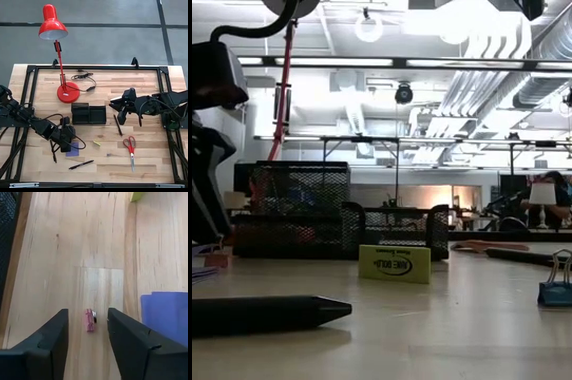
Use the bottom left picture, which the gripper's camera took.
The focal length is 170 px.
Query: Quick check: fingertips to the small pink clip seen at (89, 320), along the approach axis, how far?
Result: about 0.013 meters
